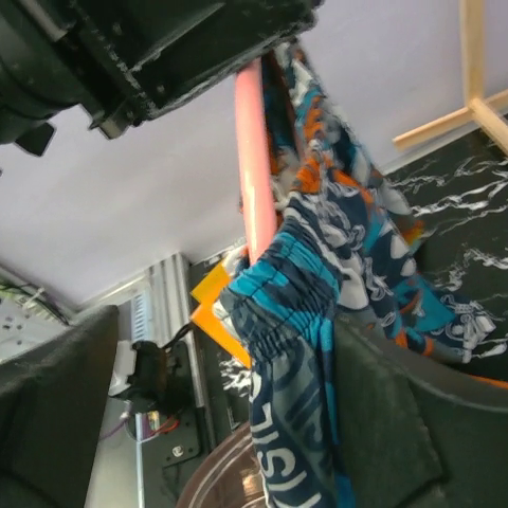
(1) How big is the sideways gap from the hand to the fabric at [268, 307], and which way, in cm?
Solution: 1.7 cm to the right
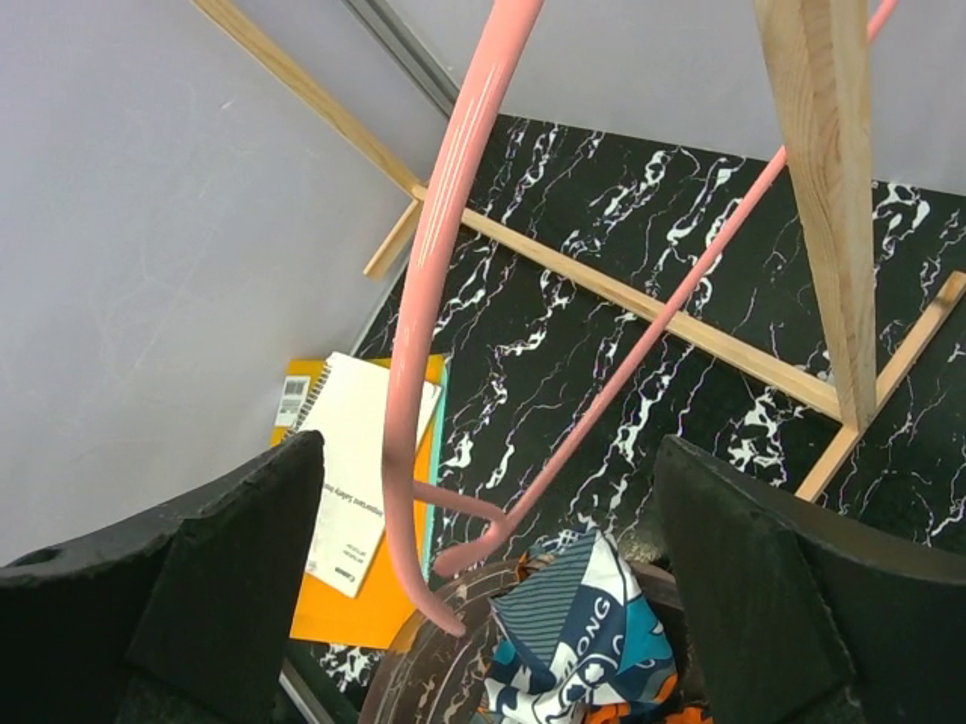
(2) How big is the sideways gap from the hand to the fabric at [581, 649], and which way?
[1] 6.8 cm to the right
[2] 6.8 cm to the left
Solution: 1
